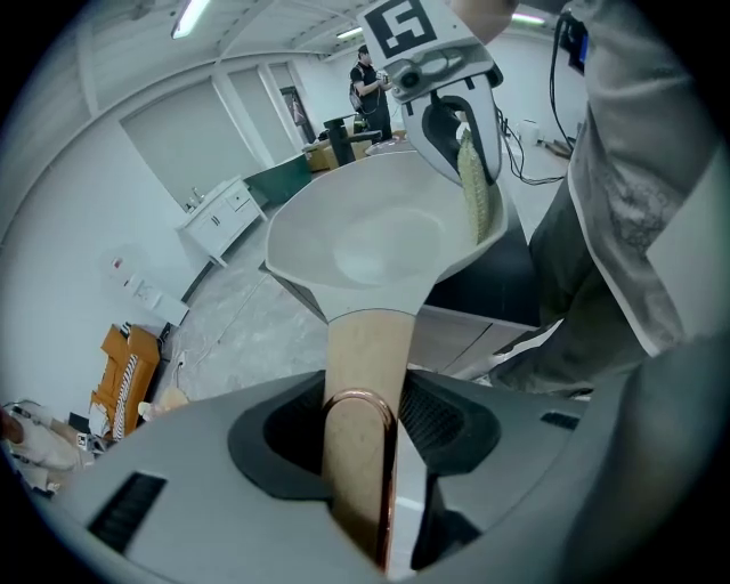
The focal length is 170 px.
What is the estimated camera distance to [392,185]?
298 mm

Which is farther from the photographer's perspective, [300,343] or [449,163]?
[300,343]

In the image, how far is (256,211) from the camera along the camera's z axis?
7.318ft

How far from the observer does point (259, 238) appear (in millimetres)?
2129

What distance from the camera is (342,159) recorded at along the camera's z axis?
44.4 centimetres

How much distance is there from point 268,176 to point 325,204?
270.8 centimetres

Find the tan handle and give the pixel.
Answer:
(363, 366)

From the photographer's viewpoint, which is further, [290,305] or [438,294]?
[290,305]

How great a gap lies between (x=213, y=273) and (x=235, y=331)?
1.362 metres

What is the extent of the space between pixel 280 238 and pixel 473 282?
0.279 m

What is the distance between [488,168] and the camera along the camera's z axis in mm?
119

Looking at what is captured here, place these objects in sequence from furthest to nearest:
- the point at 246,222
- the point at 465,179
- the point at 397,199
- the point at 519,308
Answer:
the point at 246,222 → the point at 397,199 → the point at 519,308 → the point at 465,179

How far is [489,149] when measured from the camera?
10.8cm

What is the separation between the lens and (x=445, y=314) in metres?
0.204

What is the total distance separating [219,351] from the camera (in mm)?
1230

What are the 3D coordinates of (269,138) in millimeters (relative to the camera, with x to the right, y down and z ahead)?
(-1740, -2836, 2380)

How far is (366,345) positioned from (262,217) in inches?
118.34

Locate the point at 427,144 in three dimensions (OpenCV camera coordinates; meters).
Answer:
(0.069, -0.154, 0.145)
